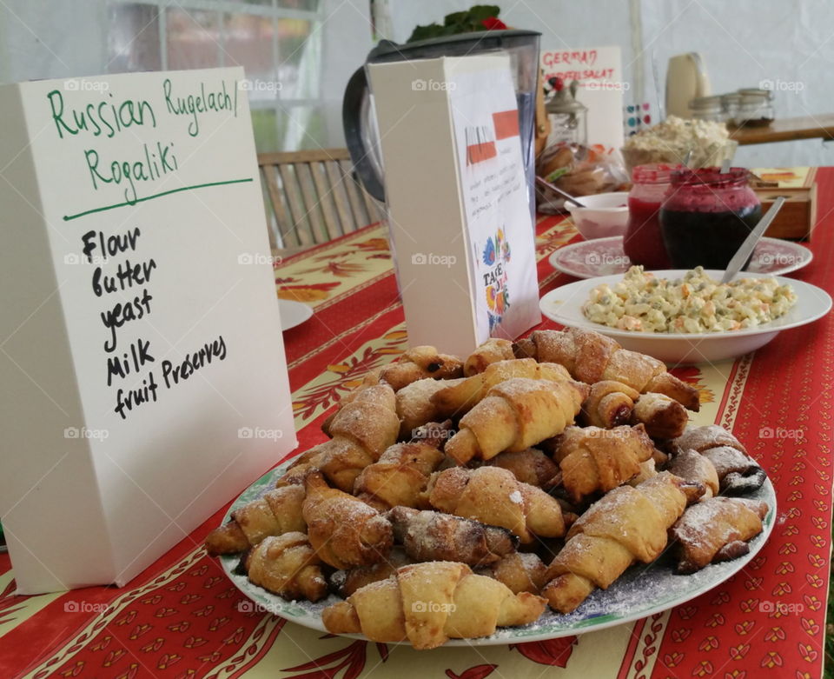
Looking at this photo, what's the depth of the cardboard box sign stand at <458, 198>? Measure in cm.
Answer:
About 102.0cm
Which lies at a shorter distance from the camera: the black blender pitcher at <433, 49> or the spot at <125, 312>?
Answer:
The spot at <125, 312>
What's the range from the camera to the spot at <112, 375>? Measure in cm.
Answer:
About 79.3cm
How far is the spot at <428, 521> from me, looking through this camera? Measure in cm.
Answer:
About 72.8cm
From this vantage point, how far off is the spot at <470, 499>? Measure in cm.
Answer:
About 73.5cm
